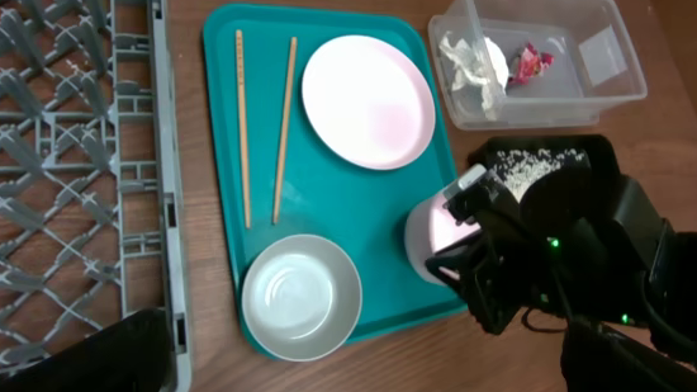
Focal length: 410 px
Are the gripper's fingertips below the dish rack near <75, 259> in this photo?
yes

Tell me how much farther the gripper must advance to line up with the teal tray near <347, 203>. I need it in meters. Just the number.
0.367

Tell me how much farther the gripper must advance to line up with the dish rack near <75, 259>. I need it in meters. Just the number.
0.230

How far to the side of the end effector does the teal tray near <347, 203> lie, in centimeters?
left: 2.4

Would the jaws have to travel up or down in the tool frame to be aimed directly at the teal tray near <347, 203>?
down

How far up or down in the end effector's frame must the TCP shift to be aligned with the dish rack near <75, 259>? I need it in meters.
down: 0.150

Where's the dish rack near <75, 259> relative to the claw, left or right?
left

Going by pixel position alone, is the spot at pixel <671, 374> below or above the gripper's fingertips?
below

